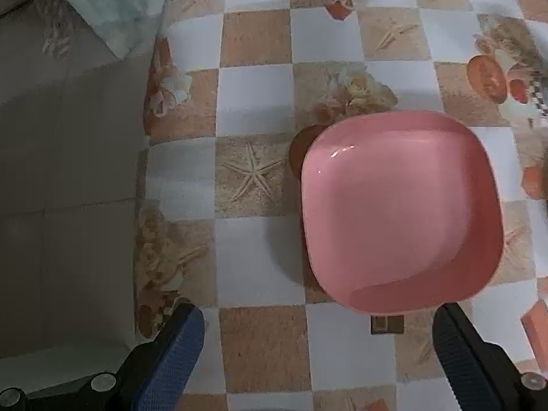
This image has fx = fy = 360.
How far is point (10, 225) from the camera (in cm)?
83.1
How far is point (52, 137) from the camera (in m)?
0.878
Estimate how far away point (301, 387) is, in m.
0.235
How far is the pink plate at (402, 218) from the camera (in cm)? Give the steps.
Physical size ≈ 14.1 cm
Opposite edges: (385, 112), (416, 309)
Size in pixels = √((416 - 385)² + (309 - 112)²) = 199 px
Depth = focal length · physical size / size in pixels = 360 · 14.1 / 199 = 25.5 cm
